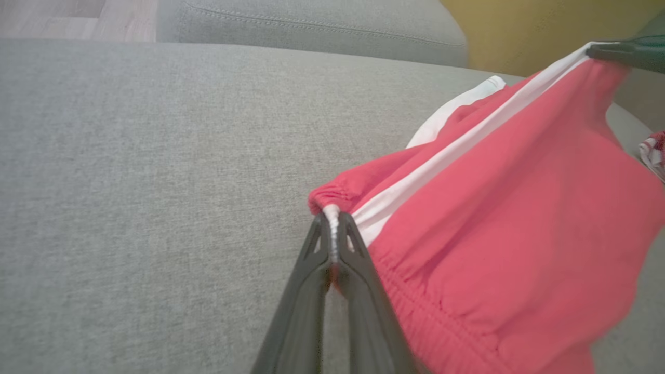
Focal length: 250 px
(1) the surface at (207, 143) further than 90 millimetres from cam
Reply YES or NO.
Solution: YES
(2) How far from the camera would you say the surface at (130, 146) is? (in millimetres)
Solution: 139 millimetres
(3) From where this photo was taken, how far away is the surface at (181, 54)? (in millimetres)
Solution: 203 millimetres
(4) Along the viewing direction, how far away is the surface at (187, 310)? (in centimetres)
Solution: 10.4 centimetres
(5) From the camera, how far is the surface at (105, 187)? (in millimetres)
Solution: 123 millimetres
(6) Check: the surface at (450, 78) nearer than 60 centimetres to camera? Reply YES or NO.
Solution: YES
